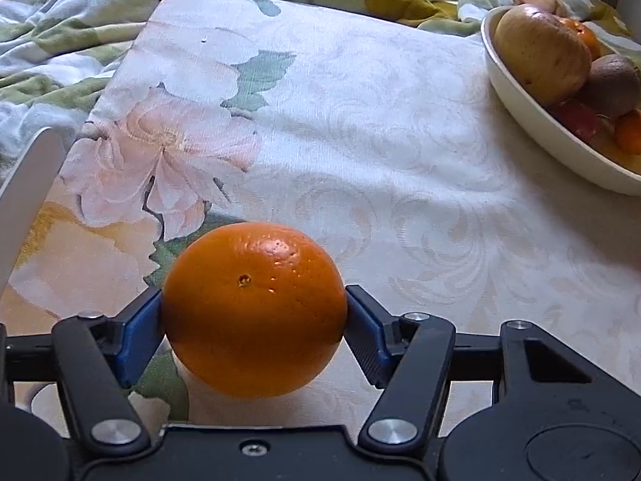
1. Say which is more distant from the camera: the flowered tablecloth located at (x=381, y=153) or the big orange.
A) the big orange
B) the flowered tablecloth
B)
2. More than 4cm wide: is that true of the big orange?
A) Yes
B) No
A)
